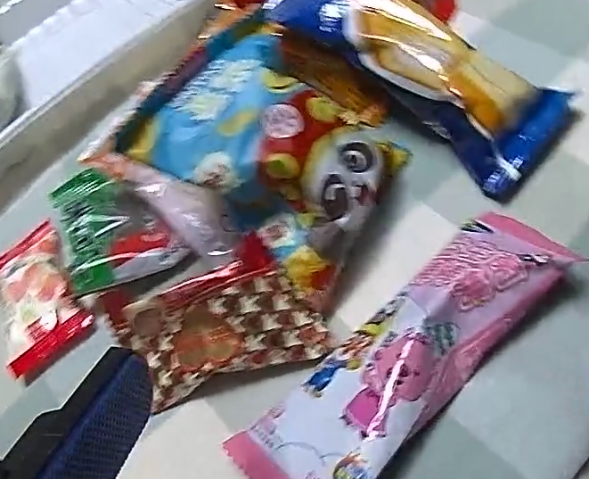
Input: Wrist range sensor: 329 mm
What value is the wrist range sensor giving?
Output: The wrist range sensor reads 329 mm.
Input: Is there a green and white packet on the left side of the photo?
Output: Yes, there is a packet with green and white on it towards the left.
Input: Guess how far the spot at 296,467 is from the lens. In centimetres, please.
Output: 14.8 cm
Input: Checking: how far is the spot at 444,133 from my camera right now? In centimetres, please.
Output: 20.7 cm
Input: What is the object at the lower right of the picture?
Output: A pink wrapped packet with cartoon characters
Input: How far is it from the panda bag at 257,137 over to the point at 69,48? In centimetres, please.
Output: 25.8 cm
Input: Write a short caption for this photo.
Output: Colourful snack packets lie scattered on a pale checked surface.
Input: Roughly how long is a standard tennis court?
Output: About 24 metres
